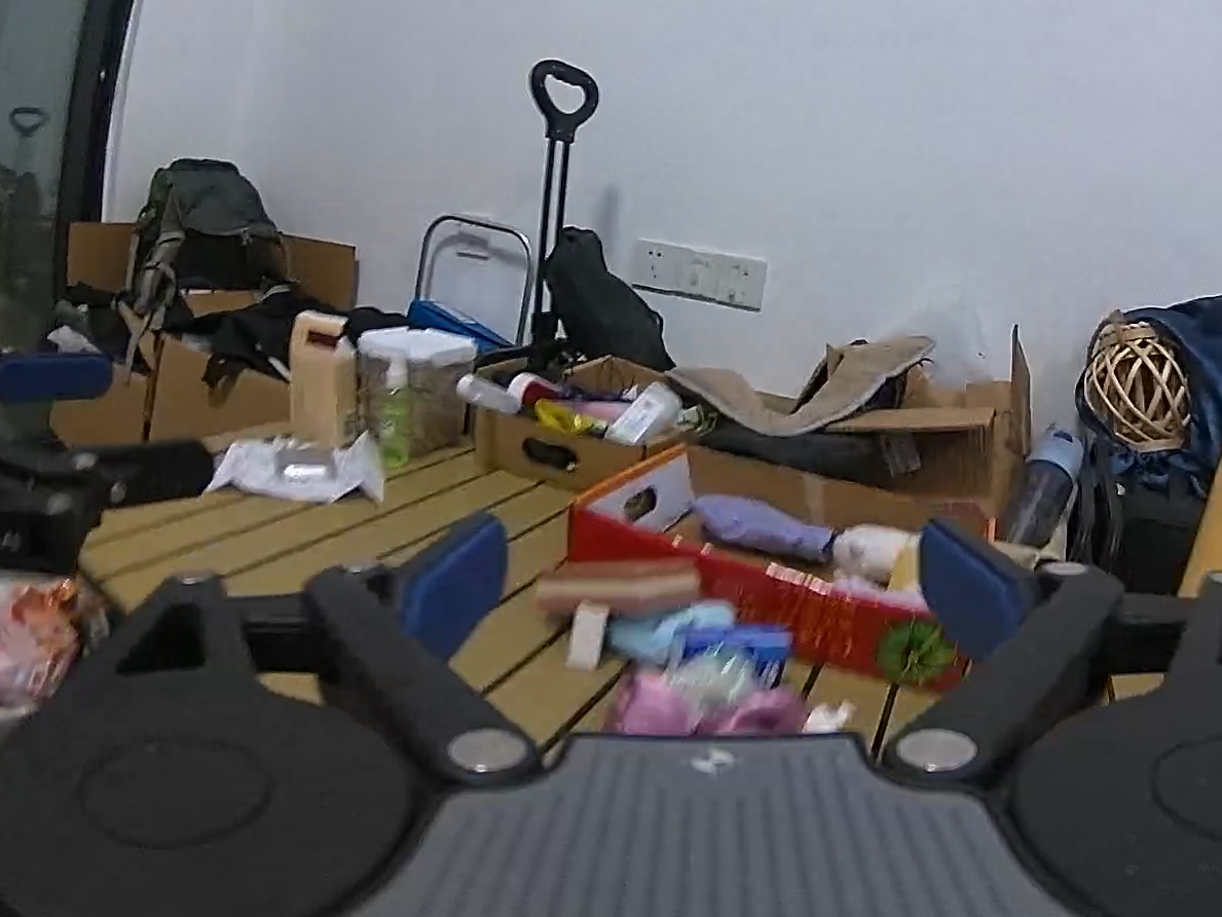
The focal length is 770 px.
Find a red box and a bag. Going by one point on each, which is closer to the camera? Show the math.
Red box: at (824, 618), depth ≈ 51.3 cm
Bag: at (601, 312), depth ≈ 119.0 cm
Depths: 51.3 < 119.0
Closer: red box
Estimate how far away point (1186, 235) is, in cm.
107.7
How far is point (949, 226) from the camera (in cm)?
121.6
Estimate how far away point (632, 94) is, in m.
1.383
